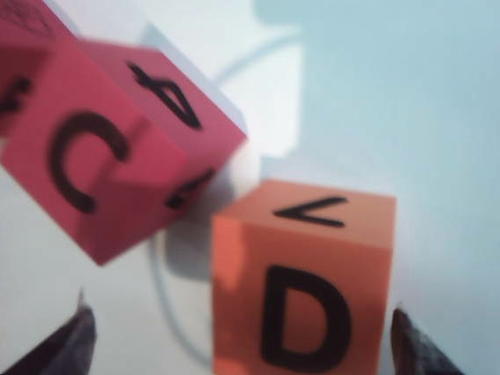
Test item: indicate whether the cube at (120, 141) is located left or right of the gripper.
left

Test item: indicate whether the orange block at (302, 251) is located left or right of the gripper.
right

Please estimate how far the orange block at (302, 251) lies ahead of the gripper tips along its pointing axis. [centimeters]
1.6cm

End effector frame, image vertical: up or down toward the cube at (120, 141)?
up

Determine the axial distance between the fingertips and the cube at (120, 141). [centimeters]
4.0cm

